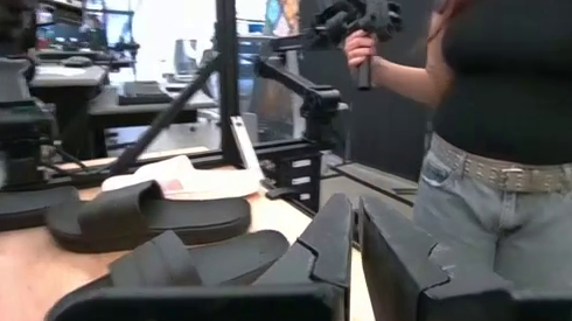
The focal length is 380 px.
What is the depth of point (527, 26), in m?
0.56
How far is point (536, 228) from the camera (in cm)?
59.9
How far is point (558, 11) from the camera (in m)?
0.54
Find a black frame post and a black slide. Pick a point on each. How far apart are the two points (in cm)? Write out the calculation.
Black frame post: pixel (225, 29), depth ≈ 73.2 cm
Black slide: pixel (109, 224), depth ≈ 45.5 cm
Offset across the image ≈ 32.5 cm
Depth offset = 73.2 - 45.5 = 27.7 cm
Straight-line distance = √(offset across the image² + depth offset²) = √(32.5² + 27.7²) = 42.7 cm
